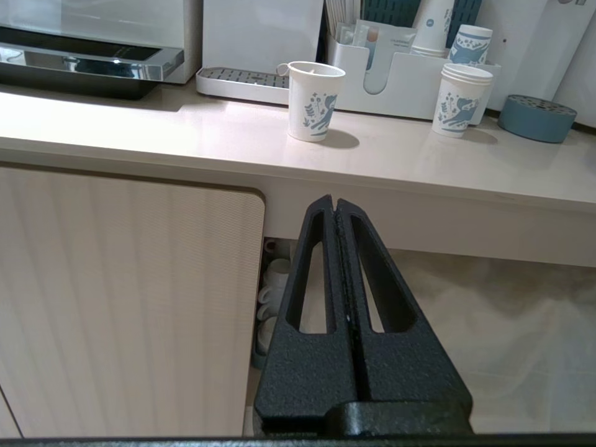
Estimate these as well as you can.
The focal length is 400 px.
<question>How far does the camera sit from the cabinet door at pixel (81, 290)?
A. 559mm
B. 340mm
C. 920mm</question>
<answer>A. 559mm</answer>
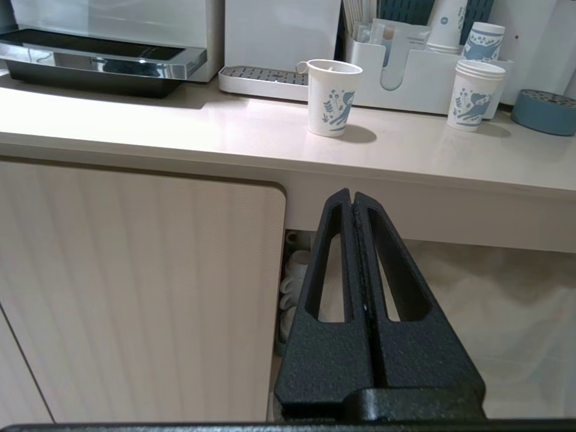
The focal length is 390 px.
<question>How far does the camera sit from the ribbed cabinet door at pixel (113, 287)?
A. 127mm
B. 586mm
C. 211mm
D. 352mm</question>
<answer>B. 586mm</answer>
